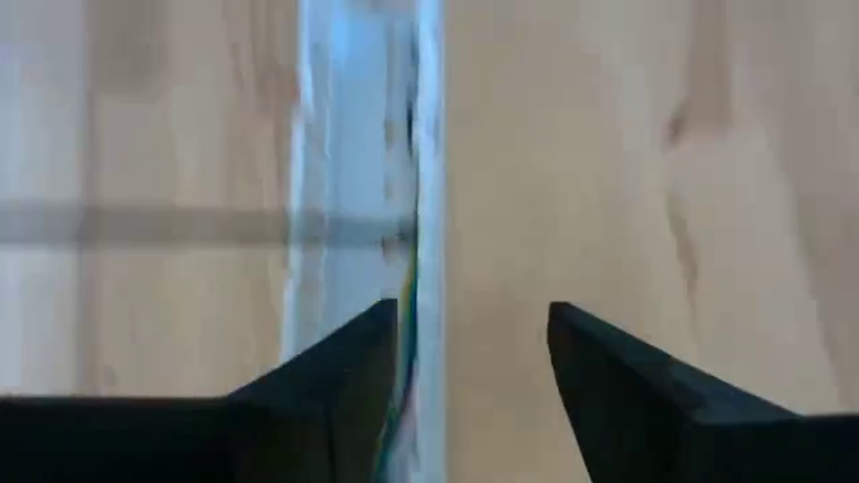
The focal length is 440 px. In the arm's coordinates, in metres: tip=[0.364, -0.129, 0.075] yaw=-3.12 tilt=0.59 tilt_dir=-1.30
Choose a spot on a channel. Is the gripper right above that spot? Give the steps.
Channel: at (357, 201)
Going straight down, the gripper lands at: (487, 328)
Offset right in the picture ≈ -0.056 m
Offset up in the picture ≈ 0.056 m
Picture right, in the arm's axes = (cos(yaw), sin(yaw)) = (cos(-3.12), sin(-3.12)) = (-1.000, -0.022)
Picture up, in the arm's axes = (-sin(yaw), cos(yaw)) = (0.022, -1.000)
Move = offset right × picture right + offset up × picture up = -0.056 × (-1.000, -0.022) + 0.056 × (0.022, -1.000) = (0.057, -0.055) m
Goal = tip + move = (0.364, -0.129) + (0.057, -0.055) = (0.421, -0.184) m
Distance to move = √(0.057² + (-0.055)²) = 0.079 m
Lined up (within 0.02 m)? 0.079 ≥ 0.02, so no
